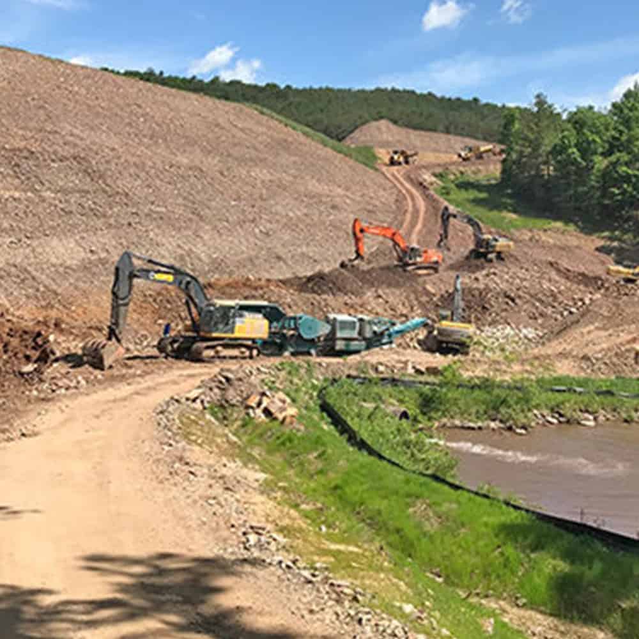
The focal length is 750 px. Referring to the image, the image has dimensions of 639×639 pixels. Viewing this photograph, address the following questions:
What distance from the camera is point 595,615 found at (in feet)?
37.9

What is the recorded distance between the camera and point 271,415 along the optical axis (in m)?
20.6

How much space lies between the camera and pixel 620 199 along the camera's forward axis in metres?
66.8

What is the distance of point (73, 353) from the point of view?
26406 mm

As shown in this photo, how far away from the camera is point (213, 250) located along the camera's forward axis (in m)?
41.5

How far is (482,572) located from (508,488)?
824 centimetres

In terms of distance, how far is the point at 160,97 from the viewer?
56.7 m

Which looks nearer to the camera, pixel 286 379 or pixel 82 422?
pixel 82 422

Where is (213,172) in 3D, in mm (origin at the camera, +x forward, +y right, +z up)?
(49281, -7008, 9701)

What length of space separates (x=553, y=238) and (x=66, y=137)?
127 ft

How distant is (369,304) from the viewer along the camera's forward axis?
131 feet

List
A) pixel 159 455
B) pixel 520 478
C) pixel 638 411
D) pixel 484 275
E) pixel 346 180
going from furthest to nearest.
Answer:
pixel 346 180 → pixel 484 275 → pixel 638 411 → pixel 520 478 → pixel 159 455

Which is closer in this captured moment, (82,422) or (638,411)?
(82,422)

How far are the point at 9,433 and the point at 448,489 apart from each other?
32.8 feet

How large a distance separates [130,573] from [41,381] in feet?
45.9

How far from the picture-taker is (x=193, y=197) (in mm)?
45188

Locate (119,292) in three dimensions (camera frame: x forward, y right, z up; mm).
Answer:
(25391, -6776, 922)

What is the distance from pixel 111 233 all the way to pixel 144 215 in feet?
10.2

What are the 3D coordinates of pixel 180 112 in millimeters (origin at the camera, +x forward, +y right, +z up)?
(55781, -10362, 15459)

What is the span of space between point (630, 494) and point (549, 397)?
864 centimetres

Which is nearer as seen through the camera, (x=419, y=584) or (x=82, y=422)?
(x=419, y=584)

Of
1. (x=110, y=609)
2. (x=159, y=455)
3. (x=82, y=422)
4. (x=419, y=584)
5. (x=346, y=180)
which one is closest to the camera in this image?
(x=110, y=609)

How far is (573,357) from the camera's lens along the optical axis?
34844 millimetres
